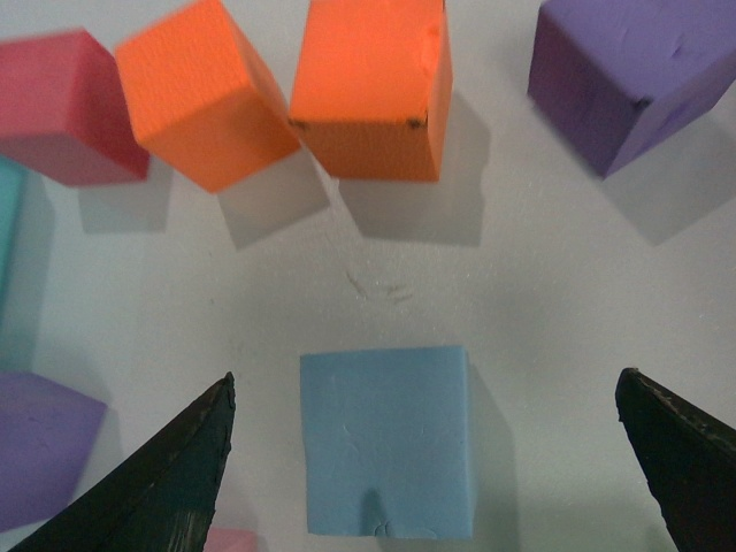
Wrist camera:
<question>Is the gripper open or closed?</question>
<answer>Open</answer>
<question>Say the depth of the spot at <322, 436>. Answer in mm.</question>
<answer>159 millimeters</answer>
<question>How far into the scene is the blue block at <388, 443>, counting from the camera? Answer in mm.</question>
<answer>153 millimeters</answer>
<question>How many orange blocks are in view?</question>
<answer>Two</answer>
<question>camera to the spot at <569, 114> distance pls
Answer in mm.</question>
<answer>205 millimeters</answer>
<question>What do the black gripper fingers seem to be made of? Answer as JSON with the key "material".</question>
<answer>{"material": "plastic"}</answer>
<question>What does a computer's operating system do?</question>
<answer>It manages the computer's hardware and lets other programs run on it.</answer>
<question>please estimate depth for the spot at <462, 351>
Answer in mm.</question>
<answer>156 millimeters</answer>
